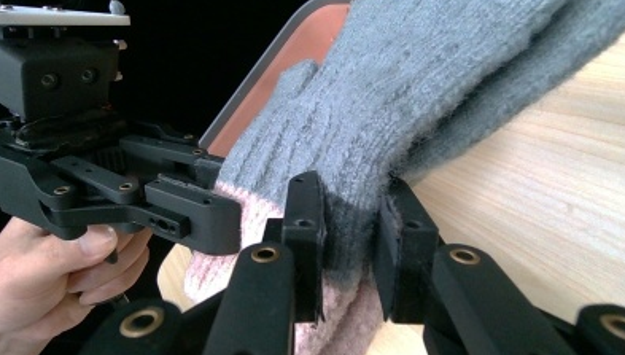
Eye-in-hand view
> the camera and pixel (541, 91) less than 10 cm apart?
Yes
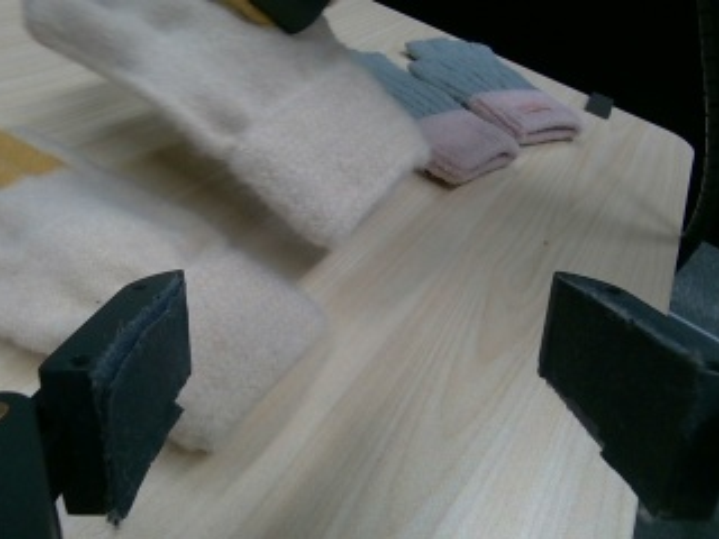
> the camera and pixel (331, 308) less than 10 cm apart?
No
